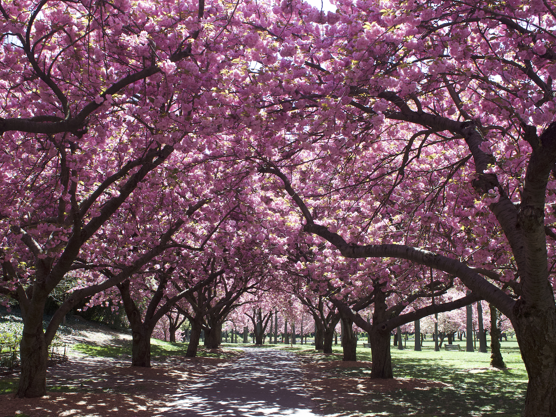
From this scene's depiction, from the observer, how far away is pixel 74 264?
446 inches

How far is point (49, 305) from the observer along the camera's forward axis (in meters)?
33.5

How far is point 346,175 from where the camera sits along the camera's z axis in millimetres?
10168

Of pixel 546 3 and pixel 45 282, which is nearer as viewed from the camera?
pixel 546 3

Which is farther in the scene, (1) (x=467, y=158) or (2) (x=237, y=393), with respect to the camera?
(2) (x=237, y=393)

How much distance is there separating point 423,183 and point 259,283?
17377 mm

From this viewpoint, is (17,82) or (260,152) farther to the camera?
(260,152)

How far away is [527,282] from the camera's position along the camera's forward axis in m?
6.04

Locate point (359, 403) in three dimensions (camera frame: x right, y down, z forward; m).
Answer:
(1.86, 4.49, 10.59)

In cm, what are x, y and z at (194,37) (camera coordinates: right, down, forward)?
(-121, -245, 662)

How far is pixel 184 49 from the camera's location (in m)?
6.96

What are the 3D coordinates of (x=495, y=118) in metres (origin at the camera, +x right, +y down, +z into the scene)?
(3.86, -1.59, 8.49)

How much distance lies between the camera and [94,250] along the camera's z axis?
12.2 m

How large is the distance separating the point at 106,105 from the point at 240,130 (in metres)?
2.46

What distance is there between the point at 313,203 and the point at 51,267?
24.5 feet

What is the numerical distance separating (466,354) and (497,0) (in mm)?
35183

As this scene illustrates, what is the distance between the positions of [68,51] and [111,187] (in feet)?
16.0

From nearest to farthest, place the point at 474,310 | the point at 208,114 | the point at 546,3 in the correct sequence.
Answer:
the point at 546,3
the point at 208,114
the point at 474,310

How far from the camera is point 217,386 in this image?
1340 centimetres

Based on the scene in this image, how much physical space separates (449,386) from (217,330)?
2550 cm

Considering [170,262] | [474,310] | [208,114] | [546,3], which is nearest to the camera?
[546,3]

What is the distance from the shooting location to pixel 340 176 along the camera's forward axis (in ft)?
36.0

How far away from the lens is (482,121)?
846 centimetres
